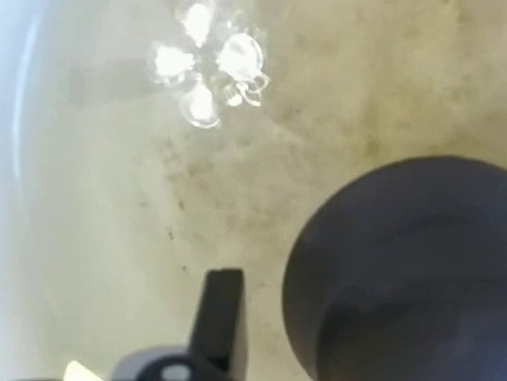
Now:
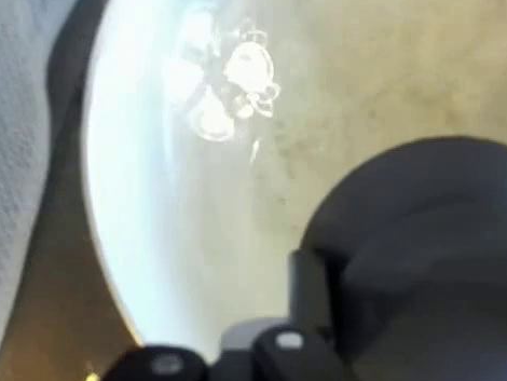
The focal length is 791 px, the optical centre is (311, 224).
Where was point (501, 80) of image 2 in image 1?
[451, 125]
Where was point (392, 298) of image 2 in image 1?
moved
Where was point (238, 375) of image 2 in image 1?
on the gripper
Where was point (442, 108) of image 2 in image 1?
[382, 154]
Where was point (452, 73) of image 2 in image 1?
[395, 114]
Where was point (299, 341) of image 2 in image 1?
on the gripper
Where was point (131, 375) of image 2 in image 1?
on the gripper
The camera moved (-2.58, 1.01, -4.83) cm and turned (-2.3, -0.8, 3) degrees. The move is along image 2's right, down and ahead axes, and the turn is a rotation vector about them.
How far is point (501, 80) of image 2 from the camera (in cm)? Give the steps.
In image 1: (451, 125)
Lens distortion: small
Without the rotation = (451, 125) rotated by (2.3, 0.8, -3) degrees = (457, 85)
Parallax in x = 457 − 501 = -44 px
Pixels from centre = 457 − 311 = 146 px
Depth = (focal length × move right − pixels from centre × move ahead) / parallax = (791 × (-2.58) − 146 × (-4.83)) / (-44) = (-2040.78 − (-705.18)) / (-44) = -1335.6 / (-44) = 30.4 cm
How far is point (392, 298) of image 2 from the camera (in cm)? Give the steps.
In image 1: it moved, so can't triangulate
Estimated depth ≈ 14.7 cm
